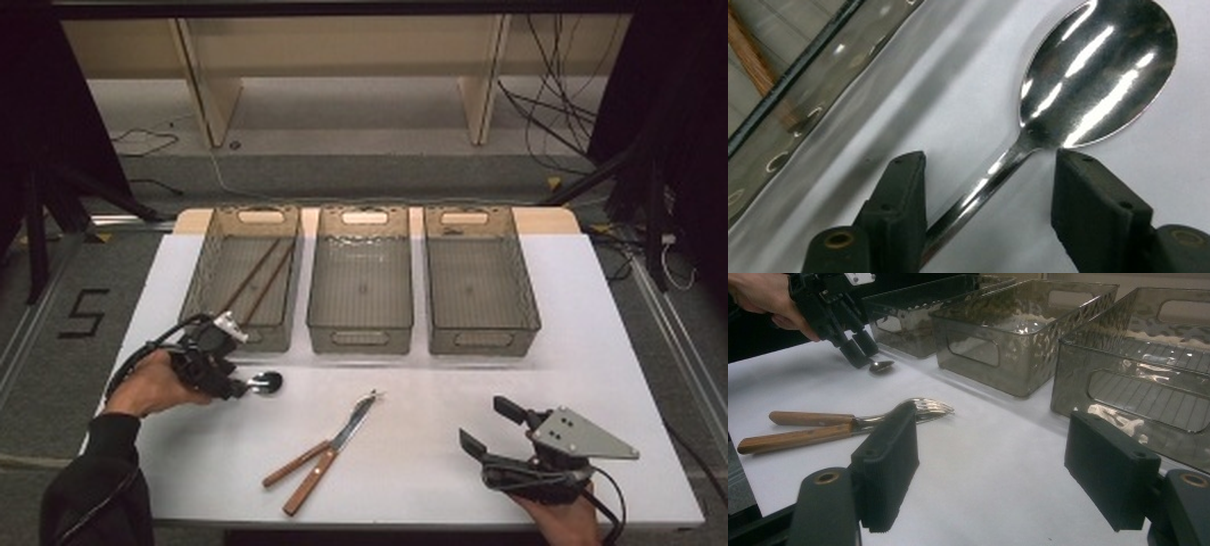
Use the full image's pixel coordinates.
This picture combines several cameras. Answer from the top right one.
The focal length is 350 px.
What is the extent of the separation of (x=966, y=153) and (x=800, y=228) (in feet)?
0.186

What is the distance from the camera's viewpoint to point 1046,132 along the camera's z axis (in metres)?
0.109

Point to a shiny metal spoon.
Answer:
[1095,73]

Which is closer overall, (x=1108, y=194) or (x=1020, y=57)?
(x=1108, y=194)

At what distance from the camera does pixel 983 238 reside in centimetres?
10.8

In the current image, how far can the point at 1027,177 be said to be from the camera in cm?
11.0

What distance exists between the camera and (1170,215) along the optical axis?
0.109 m

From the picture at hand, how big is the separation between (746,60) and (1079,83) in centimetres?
9.9

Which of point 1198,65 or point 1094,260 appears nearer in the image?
point 1094,260

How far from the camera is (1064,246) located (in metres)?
0.088

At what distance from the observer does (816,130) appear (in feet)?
0.360

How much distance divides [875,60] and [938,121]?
2.8 centimetres

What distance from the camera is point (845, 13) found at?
0.264 feet

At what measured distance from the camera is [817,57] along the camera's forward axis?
8.1 cm

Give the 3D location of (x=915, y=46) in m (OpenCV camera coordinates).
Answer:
(-0.017, -0.029, 0.114)

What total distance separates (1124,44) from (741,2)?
0.120 metres

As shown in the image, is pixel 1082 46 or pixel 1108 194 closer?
pixel 1108 194

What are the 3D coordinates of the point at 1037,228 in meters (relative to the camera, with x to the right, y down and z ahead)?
(0.021, 0.028, 0.108)
